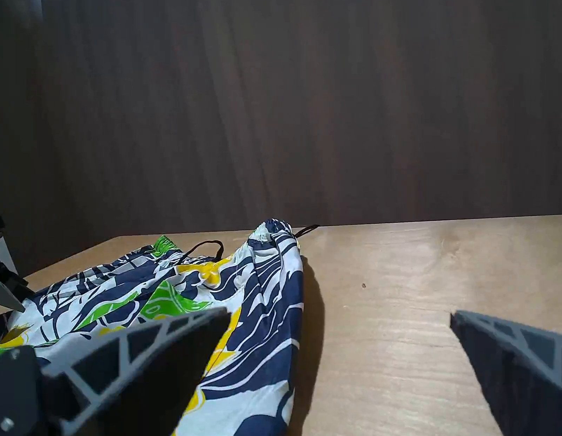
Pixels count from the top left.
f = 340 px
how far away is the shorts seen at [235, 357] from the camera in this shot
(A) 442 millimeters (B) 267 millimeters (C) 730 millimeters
B
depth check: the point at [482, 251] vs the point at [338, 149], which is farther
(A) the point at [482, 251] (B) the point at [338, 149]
B
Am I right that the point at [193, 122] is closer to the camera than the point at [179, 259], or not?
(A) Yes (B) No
B
